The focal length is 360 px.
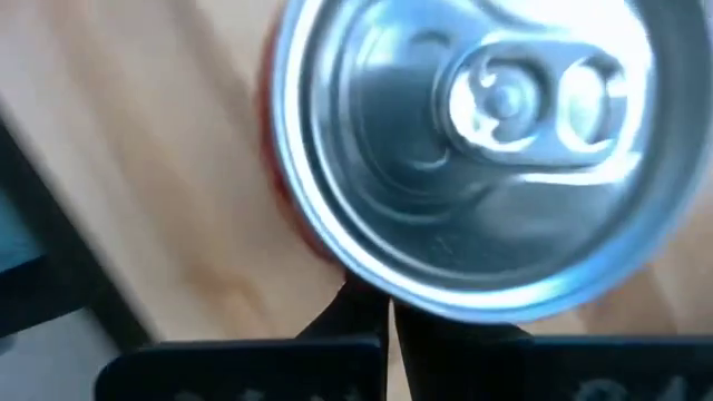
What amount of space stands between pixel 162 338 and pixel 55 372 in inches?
2.10

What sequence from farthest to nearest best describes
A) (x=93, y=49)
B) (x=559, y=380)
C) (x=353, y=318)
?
(x=93, y=49)
(x=353, y=318)
(x=559, y=380)

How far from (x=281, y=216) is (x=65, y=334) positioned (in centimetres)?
11.8

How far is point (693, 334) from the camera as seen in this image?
0.188 m

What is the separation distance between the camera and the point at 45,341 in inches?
6.69

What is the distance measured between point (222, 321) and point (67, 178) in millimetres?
94

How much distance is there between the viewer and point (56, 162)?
0.519 ft

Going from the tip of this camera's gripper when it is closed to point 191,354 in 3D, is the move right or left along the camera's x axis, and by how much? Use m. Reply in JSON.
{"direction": "left", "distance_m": 0.027}

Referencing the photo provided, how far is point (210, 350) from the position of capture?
0.034 metres

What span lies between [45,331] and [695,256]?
32.1 cm

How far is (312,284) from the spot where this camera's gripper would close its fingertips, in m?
0.075

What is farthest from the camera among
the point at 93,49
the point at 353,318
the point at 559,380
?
the point at 93,49

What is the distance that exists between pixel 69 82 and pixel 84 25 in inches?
0.99

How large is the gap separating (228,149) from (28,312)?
0.400 ft

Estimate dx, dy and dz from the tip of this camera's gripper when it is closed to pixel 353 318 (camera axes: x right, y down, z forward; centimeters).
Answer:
(-1.2, 0.3, -4.3)

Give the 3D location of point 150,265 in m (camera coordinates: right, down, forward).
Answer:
(-0.099, 0.029, 0.167)

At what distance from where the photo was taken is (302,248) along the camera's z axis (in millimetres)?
170

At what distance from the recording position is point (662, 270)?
18.2 centimetres

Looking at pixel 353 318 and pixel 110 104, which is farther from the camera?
pixel 110 104

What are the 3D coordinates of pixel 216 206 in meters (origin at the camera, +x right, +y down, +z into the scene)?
(-0.067, 0.002, 0.165)

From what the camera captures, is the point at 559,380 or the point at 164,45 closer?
the point at 559,380

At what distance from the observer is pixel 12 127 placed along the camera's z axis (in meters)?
0.155

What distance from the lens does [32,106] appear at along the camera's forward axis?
155 mm

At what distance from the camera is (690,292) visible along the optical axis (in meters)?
0.184

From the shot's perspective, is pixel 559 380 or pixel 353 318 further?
pixel 353 318

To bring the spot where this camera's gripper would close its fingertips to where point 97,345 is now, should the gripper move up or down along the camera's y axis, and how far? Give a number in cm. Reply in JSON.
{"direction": "down", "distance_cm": 5.0}

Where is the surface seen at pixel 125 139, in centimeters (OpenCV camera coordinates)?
(-10.6, -2.8, 15.9)
